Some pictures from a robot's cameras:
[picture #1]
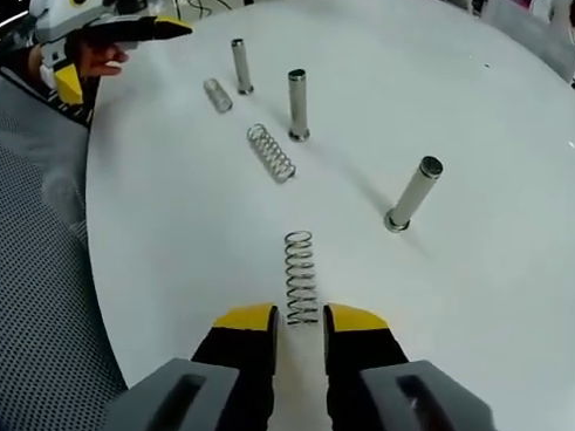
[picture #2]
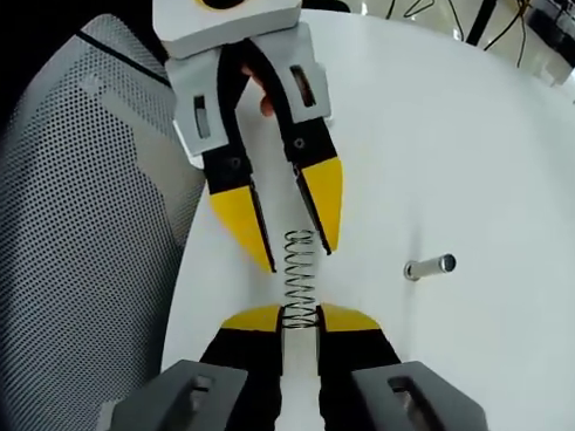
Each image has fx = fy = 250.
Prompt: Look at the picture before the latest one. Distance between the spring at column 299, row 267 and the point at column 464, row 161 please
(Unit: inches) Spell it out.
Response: Seven inches.

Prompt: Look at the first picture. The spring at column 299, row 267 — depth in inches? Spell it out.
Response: Five inches.

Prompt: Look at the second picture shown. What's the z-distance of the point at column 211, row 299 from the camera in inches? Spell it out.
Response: Seven inches.

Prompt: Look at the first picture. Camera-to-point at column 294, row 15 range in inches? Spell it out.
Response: Fourteen inches.

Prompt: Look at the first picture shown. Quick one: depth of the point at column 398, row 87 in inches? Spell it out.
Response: Nine inches.

